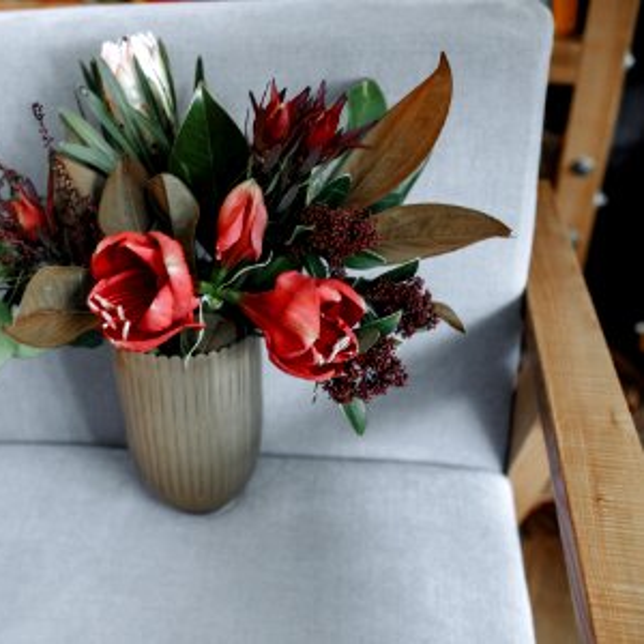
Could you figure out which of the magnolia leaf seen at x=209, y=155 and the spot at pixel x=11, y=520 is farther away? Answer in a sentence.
My answer is the spot at pixel x=11, y=520.
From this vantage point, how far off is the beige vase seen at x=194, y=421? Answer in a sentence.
I'd say 1.29 m.
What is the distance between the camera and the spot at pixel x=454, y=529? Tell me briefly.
Maybe 1.38 m.
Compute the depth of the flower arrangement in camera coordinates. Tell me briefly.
Close to 1.21 m.
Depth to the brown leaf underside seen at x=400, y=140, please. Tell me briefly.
Close to 1.15 m.
